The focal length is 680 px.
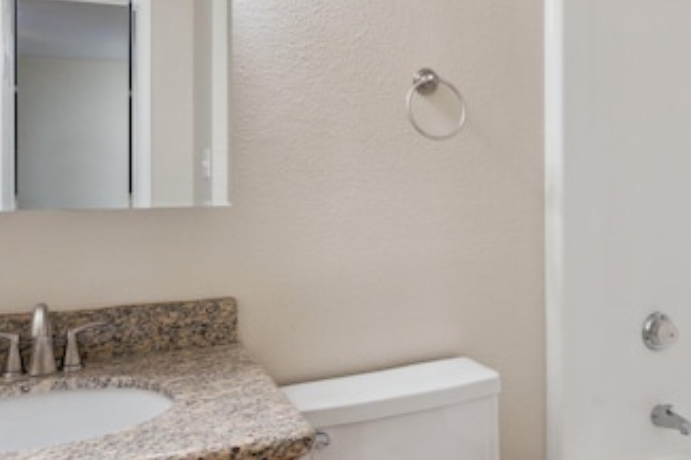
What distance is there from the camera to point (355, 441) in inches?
60.3

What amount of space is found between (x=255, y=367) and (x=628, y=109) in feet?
4.08

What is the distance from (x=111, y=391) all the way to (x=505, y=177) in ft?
3.59

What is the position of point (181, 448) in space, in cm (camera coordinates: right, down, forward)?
(-24, 32, 105)

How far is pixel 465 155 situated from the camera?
1785 mm

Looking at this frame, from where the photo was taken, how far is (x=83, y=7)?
4.56 ft

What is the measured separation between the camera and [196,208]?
5.13 feet

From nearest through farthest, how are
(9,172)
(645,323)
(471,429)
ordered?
(9,172) → (471,429) → (645,323)

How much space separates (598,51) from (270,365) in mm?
1206

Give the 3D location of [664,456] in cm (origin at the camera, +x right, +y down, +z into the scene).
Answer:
(91, 64, 197)

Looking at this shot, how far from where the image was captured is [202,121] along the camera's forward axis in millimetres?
1493

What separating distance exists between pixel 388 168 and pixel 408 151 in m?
0.07

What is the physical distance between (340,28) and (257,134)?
33cm

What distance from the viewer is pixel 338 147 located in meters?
1.66

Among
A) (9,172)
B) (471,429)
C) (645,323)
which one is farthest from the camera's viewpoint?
(645,323)

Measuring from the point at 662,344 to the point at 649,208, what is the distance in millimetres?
384

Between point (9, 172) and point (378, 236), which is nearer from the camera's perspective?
point (9, 172)

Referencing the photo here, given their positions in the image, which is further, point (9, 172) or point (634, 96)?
point (634, 96)

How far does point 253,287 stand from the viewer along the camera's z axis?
162cm

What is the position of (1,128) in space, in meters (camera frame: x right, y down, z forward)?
(-0.68, -0.20, 1.37)

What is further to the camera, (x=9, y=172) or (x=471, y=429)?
(x=471, y=429)

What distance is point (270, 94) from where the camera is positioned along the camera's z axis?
1.58m

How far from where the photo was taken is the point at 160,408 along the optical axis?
4.40 ft
